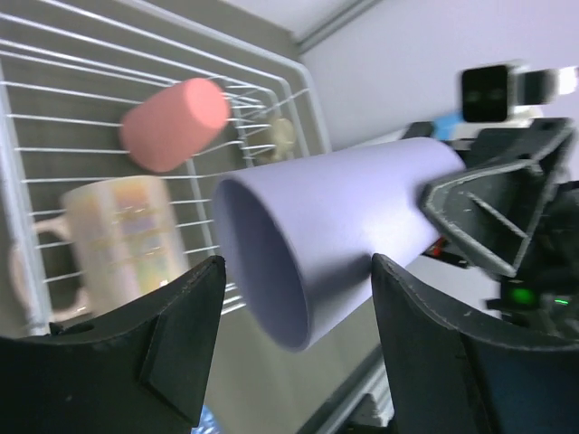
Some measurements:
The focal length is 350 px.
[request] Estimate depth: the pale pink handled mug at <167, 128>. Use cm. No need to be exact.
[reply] 35 centimeters
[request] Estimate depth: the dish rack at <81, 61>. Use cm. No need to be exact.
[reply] 39 centimeters
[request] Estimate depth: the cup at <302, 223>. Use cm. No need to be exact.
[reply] 14 centimeters
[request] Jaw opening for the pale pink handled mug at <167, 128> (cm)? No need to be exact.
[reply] 7 centimeters
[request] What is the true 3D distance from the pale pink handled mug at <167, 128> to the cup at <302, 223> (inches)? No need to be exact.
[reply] 10 inches
